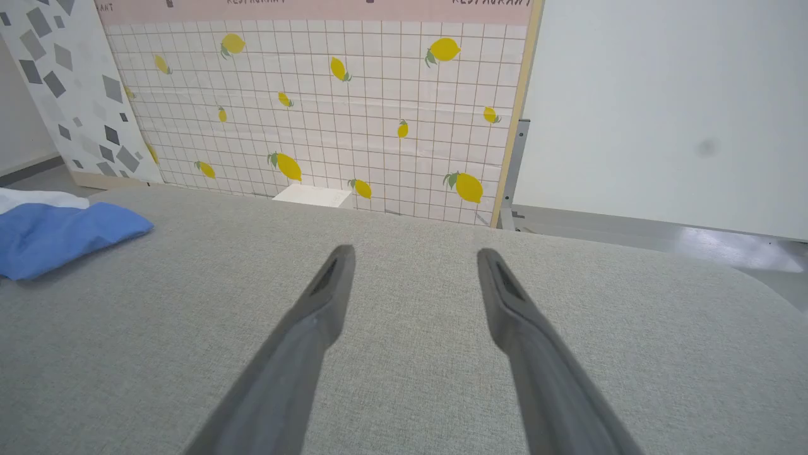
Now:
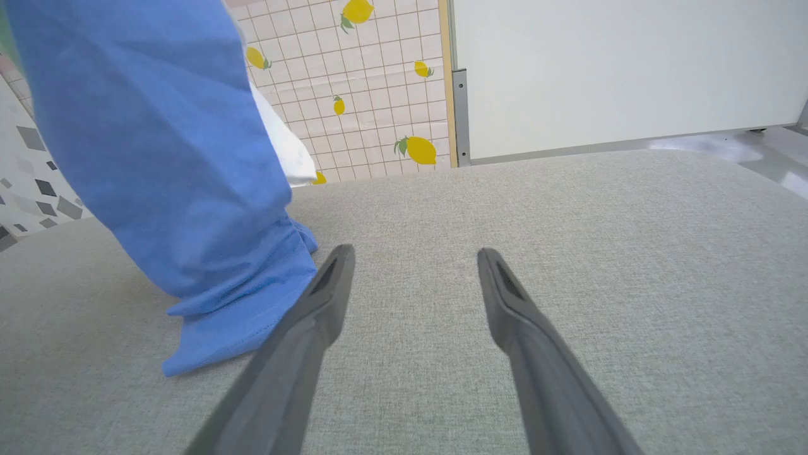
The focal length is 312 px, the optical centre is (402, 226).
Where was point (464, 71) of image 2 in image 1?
[528, 122]
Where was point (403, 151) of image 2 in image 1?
[451, 184]
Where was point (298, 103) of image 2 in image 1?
[366, 118]
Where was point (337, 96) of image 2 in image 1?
[403, 120]
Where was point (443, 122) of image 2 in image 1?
[497, 167]
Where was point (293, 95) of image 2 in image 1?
[363, 110]
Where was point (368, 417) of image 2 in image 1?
out of view
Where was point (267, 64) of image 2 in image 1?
[347, 77]
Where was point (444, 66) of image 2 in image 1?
[512, 116]
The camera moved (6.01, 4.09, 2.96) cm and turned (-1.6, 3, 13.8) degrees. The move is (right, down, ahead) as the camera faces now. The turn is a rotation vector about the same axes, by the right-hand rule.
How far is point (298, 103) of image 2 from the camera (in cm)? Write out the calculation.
In image 1: (366, 118)
Lens distortion: small
Corrected for the turn = (366, 118) rotated by (1.6, -3, -13.8) degrees = (323, 121)
Shift in x = 323 - 298 = 25 px
Pixels from centre = 323 - 402 = -79 px
Depth = (focal length * move right - pixels from centre * move ahead) / shift = (312 * 6.01 - (-79) * 2.96) / 25 = (1875.12 - (-233.84)) / 25 = 2108.96 / 25 = 84.4 cm
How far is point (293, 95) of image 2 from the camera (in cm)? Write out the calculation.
In image 1: (363, 110)
Lens distortion: small
Corrected for the turn = (363, 110) rotated by (1.6, -3, -13.8) degrees = (318, 114)
Shift in x = 318 - 293 = 25 px
Pixels from centre = 318 - 402 = -84 px
Depth = (focal length * move right - pixels from centre * move ahead) / shift = (312 * 6.01 - (-84) * 2.96) / 25 = (1875.12 - (-248.64)) / 25 = 2123.76 / 25 = 85.0 cm
